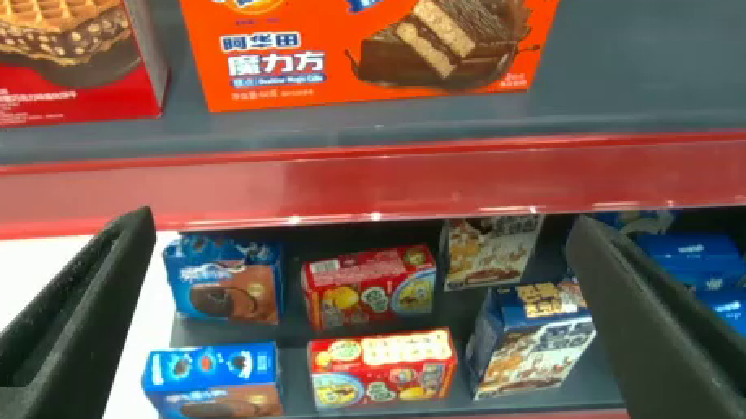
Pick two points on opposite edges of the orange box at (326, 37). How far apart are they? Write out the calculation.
Real size ≈ 16.5 cm
Opposite edges: (190, 37), (545, 37)
Apparent size = 545 - 190 = 355 px
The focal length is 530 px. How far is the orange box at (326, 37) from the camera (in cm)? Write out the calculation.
Distance = focal length * real size / apparent size = 530 * 16.5 / 355 = 24.6 cm
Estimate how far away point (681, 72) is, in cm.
27.5
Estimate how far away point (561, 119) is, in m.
0.255
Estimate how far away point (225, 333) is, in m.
0.542
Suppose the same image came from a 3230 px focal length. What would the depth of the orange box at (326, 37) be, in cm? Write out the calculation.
Distance = focal length * real size / apparent size = 3230 * 16.5 / 355 = 150.1 cm
